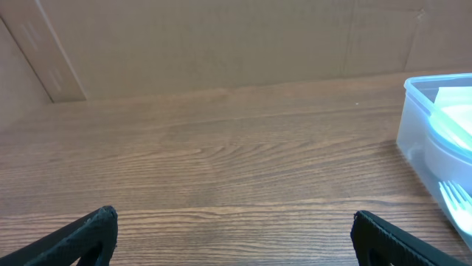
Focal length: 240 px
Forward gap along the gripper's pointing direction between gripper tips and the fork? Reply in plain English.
In the gripper's forward direction, the gap from the tips to the fork measures 0.120 m.
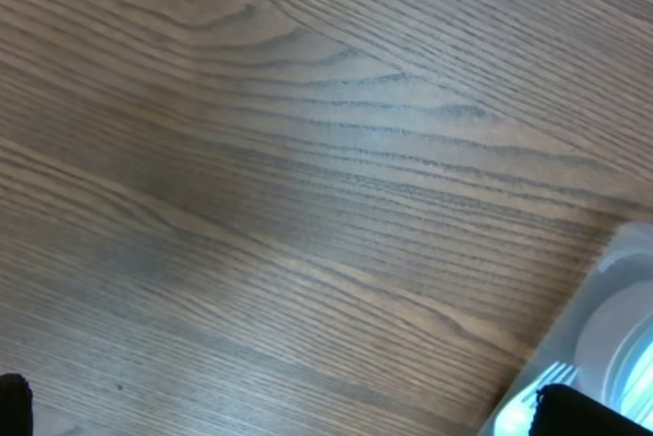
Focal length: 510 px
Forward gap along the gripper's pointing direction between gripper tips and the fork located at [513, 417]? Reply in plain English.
In the gripper's forward direction, the gap from the tips to the fork located at [513, 417] measures 0.175 m.
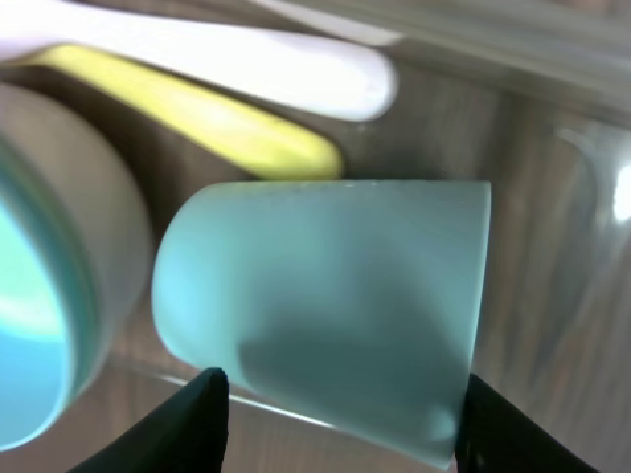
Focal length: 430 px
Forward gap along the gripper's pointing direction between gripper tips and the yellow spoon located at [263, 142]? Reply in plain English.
In the gripper's forward direction, the gap from the tips to the yellow spoon measures 0.068 m.
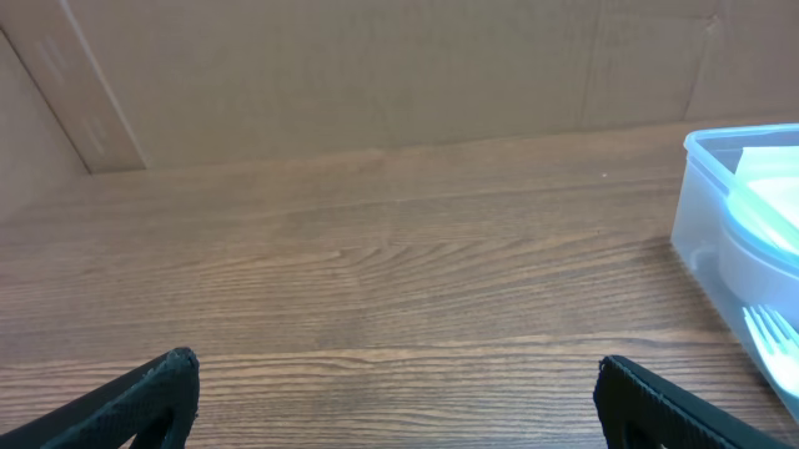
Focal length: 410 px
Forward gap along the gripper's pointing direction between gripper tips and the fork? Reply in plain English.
In the gripper's forward direction, the gap from the tips to the fork measures 0.120 m.
